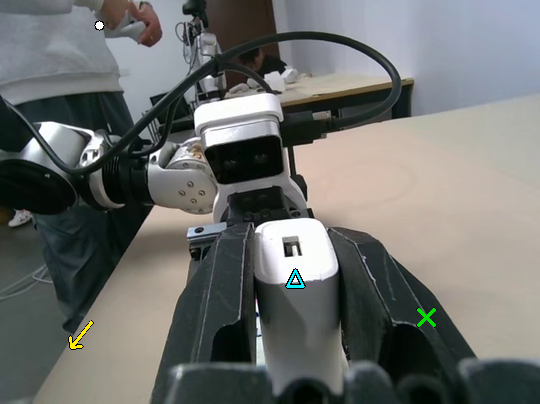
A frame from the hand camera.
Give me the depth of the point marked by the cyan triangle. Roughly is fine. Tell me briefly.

3 inches, roughly.

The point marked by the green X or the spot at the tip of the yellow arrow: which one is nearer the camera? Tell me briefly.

The point marked by the green X is closest.

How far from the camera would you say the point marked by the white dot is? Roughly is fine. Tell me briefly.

Depth: 34 inches.

